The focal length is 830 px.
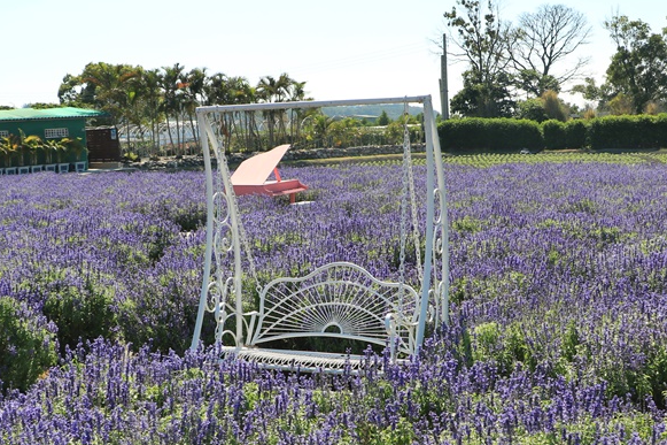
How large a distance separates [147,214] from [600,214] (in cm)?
570

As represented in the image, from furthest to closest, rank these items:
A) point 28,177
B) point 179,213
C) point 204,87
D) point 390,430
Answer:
point 204,87, point 28,177, point 179,213, point 390,430

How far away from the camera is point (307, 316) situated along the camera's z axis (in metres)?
5.78

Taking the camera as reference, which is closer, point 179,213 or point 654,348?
point 654,348

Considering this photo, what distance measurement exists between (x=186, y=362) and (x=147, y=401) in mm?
751

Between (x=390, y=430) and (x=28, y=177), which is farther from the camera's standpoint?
(x=28, y=177)

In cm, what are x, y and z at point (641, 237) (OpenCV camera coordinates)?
(289, 15, 789)

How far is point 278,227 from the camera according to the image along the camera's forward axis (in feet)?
29.0

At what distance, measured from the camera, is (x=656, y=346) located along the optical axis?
179 inches

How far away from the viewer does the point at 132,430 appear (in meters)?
3.61

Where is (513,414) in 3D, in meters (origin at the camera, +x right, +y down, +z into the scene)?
(0.78, 0.83, 3.58)

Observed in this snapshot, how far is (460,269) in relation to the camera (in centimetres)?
664

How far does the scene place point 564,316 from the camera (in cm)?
506

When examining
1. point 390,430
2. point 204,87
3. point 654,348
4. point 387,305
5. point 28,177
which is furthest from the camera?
point 204,87

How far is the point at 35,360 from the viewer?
5.38 m

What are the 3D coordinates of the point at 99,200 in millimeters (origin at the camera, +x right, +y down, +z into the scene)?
(-3653, -336, 12874)

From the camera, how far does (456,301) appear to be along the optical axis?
6.08 m

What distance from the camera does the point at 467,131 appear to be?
133 feet

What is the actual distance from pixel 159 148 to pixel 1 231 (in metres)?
29.6

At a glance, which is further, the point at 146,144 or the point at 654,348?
the point at 146,144

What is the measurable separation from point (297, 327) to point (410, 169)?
1.36m

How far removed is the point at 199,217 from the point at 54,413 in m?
7.28

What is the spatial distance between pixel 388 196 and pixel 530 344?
689 centimetres
